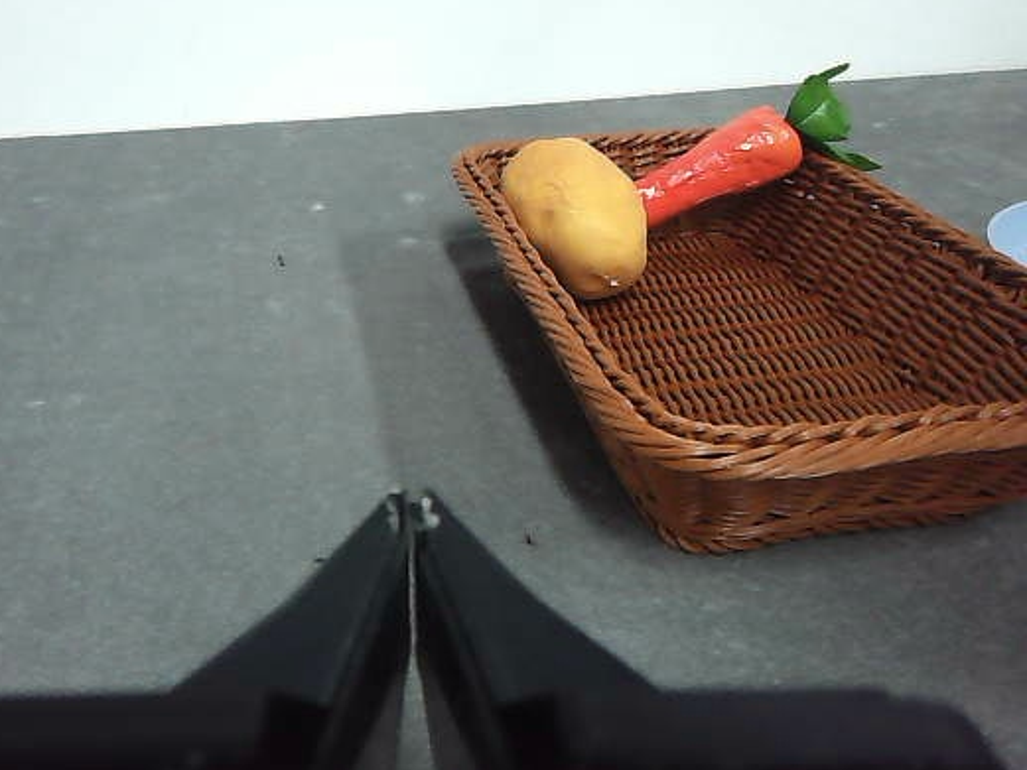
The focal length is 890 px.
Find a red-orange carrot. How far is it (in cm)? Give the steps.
Position in the image: (753, 150)
Endpoints: (707, 136), (728, 191)
Span in the image = √((728 - 707)² + (191 - 136)²) = 59 px
Physical span ≈ 3.2 cm
Depth = focal length · physical span / span in the image = 890 · 3.2 / 59 = 48.3 cm
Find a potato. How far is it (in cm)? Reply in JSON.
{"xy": [578, 209], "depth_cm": 40.5}
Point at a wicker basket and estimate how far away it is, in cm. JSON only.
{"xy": [811, 367], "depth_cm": 38.6}
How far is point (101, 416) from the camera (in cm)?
37.8
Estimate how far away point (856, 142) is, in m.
0.683
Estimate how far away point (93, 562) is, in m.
0.305
